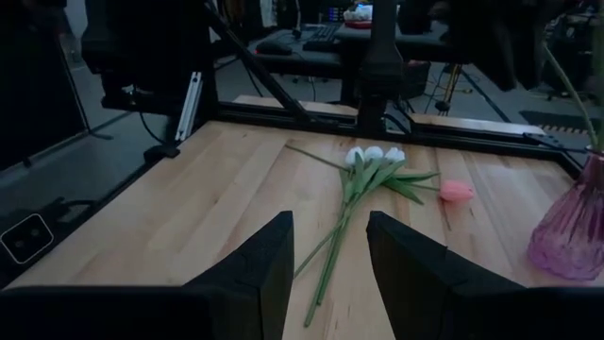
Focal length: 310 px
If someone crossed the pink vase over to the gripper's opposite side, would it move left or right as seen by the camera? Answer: Left.
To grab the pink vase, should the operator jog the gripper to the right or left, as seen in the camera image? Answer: Right.
